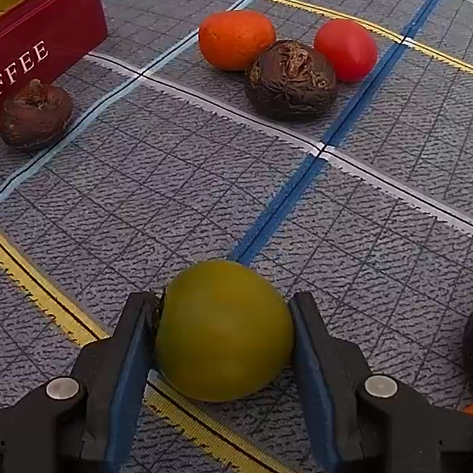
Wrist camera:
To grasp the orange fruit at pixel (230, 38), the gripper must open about 3.6 centimetres.
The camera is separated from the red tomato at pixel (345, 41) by 18.4 centimetres.
